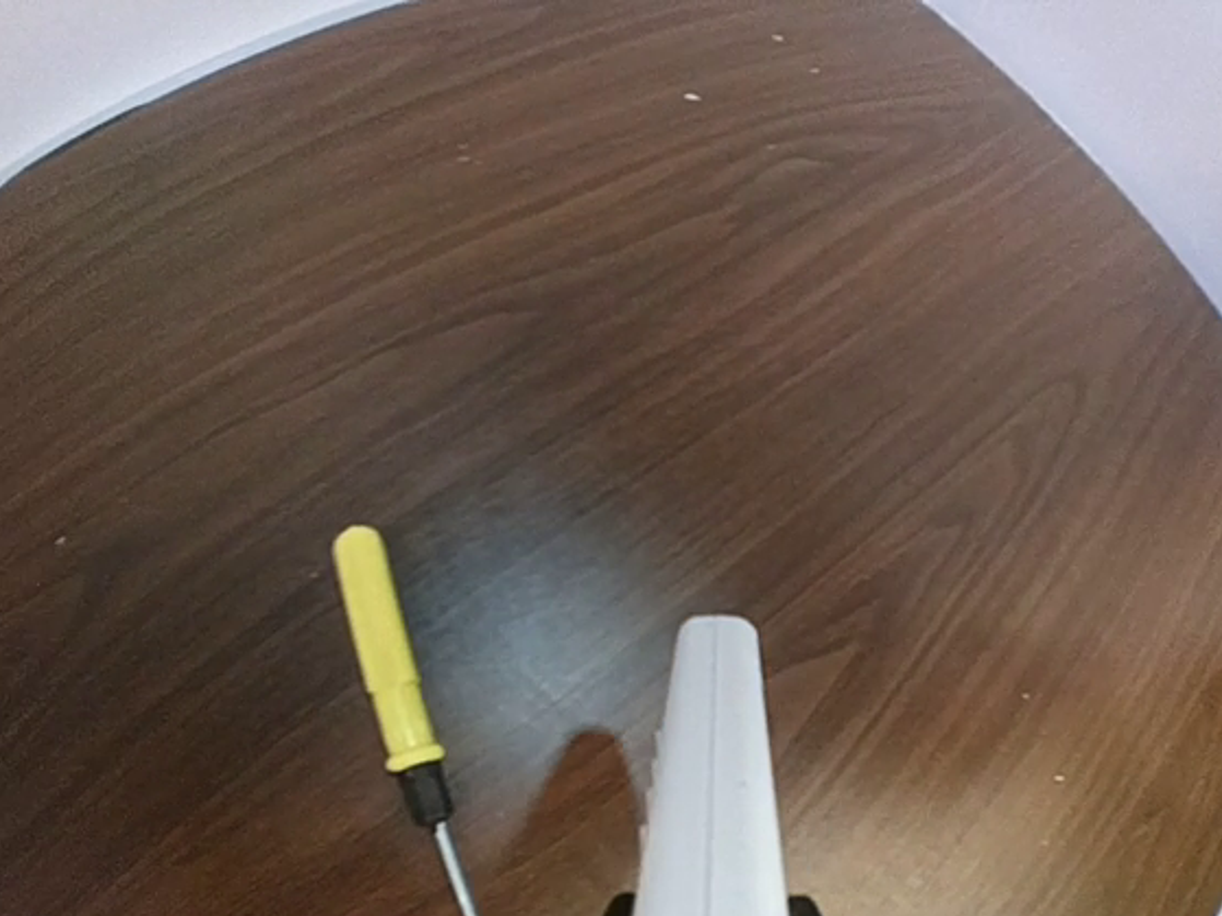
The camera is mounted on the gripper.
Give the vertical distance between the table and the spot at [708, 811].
About 16.4 centimetres

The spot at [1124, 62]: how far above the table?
About 7.3 centimetres

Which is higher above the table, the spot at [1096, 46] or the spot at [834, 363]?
The spot at [1096, 46]

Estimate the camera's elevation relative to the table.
About 25.1 centimetres

